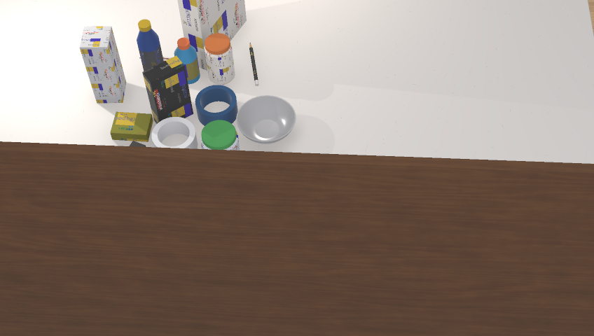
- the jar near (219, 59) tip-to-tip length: 0.4 feet
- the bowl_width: 0.4 feet
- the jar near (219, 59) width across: 0.2 feet
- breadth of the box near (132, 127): 0.3 feet
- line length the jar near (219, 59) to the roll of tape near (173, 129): 0.7 feet
